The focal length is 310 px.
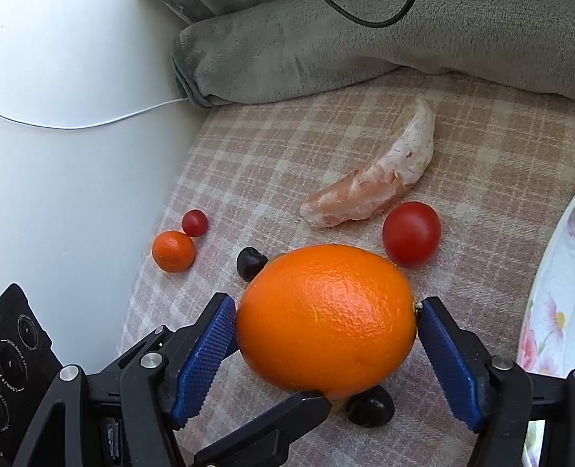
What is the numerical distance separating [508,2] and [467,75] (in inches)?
2.92

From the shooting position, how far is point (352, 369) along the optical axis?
0.09 m

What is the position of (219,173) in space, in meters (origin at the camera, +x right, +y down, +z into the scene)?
(-0.069, -0.059, 0.299)

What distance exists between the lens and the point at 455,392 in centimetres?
6.9

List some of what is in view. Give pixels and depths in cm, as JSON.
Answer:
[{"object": "pink checked cloth", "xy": [272, 145], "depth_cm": 25.8}]

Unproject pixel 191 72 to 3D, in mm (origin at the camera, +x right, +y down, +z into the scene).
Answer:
(-115, -180, 303)

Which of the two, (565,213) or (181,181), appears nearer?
(565,213)

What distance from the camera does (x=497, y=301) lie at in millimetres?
122

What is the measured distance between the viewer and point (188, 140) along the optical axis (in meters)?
0.38

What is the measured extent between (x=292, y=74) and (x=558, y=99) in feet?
0.69

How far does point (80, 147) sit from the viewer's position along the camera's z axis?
0.28 meters

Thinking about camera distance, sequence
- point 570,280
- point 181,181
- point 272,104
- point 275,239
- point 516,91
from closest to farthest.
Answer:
point 570,280, point 516,91, point 275,239, point 272,104, point 181,181

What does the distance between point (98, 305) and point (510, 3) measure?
19.08 inches

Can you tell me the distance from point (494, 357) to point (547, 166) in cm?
12.1

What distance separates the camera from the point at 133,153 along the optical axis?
1.090 ft

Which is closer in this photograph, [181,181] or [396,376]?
[396,376]

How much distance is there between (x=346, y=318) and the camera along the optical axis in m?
0.10

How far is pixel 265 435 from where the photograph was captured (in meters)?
0.09
